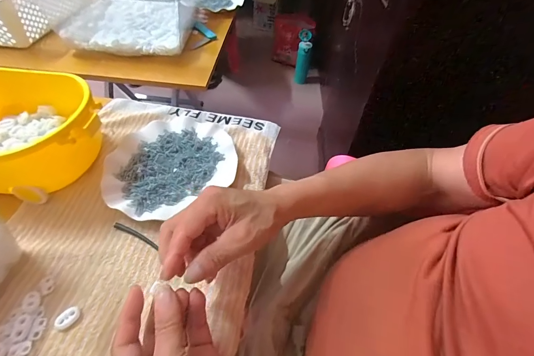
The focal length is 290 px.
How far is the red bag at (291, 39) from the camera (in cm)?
156.3
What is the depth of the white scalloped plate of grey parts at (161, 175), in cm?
44.0
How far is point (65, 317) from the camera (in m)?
0.297
